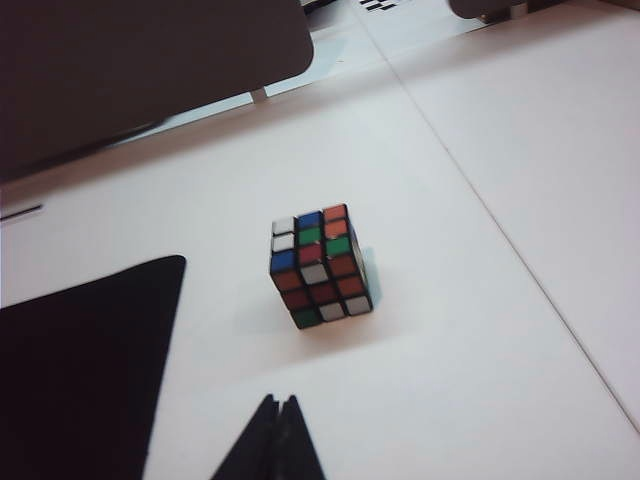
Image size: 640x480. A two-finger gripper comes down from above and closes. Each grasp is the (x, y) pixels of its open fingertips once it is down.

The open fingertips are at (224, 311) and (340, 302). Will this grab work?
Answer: No

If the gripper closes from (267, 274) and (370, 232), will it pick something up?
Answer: Yes

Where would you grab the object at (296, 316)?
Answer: [[264, 278], [381, 255]]

